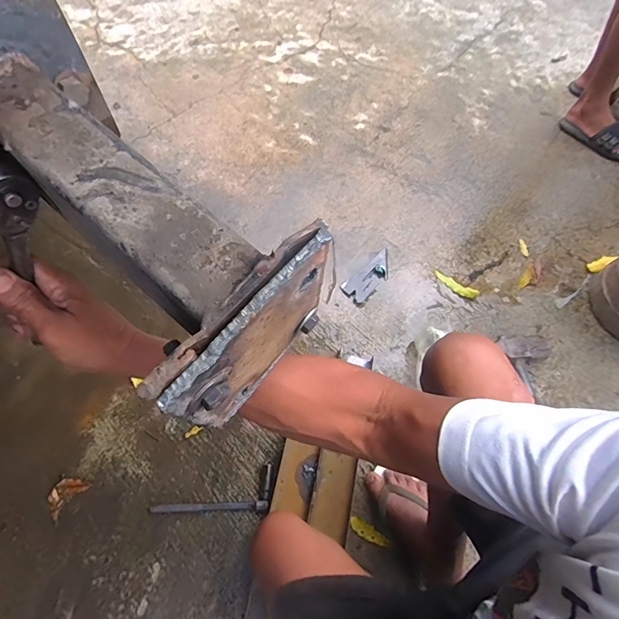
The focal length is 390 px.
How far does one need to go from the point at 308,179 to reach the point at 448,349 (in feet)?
2.78

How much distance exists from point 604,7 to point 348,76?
3.338 ft

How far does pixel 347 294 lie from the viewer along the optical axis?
0.99 meters

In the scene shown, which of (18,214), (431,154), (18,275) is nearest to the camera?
(18,214)

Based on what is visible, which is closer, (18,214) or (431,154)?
(18,214)

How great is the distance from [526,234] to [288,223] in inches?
26.01

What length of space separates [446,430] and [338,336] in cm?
65.1

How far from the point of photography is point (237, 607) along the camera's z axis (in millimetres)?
673

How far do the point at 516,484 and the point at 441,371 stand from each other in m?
0.26

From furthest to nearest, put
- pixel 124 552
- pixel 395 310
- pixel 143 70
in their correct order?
pixel 143 70
pixel 395 310
pixel 124 552

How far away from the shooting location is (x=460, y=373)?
48.3cm

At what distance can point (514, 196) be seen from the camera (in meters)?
1.14

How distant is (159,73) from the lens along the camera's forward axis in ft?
4.70

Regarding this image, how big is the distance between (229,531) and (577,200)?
1.23 m

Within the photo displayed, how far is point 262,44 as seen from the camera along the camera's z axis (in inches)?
60.34

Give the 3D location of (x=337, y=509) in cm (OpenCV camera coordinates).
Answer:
(5.3, 37.4, 72.6)

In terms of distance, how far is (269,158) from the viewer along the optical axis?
1233 mm

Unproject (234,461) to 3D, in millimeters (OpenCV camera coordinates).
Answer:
(-155, 311, 795)

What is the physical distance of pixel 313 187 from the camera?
1.18 m

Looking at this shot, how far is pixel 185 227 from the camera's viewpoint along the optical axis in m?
0.21

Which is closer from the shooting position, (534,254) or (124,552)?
(124,552)

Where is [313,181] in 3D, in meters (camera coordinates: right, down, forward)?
(0.012, -0.393, 1.189)

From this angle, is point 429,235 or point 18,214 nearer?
point 18,214
